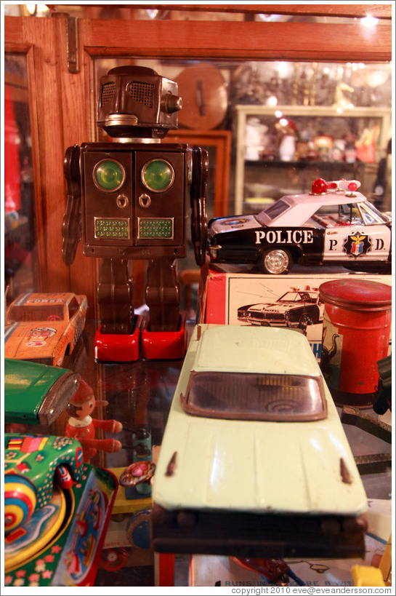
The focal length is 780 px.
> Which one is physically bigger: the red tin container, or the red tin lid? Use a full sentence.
Of the two objects, the red tin container and the red tin lid, the larger is the red tin container.
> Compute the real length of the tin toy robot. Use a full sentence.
The span of the tin toy robot along its longest direction is 287 mm.
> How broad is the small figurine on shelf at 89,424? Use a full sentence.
The span of the small figurine on shelf at 89,424 from edge to edge is 47 mm.
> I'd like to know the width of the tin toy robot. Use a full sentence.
To fit around the tin toy robot, the fingers should spread 136 mm.
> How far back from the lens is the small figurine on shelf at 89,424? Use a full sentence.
The camera sees the small figurine on shelf at 89,424 at a depth of 692 mm.
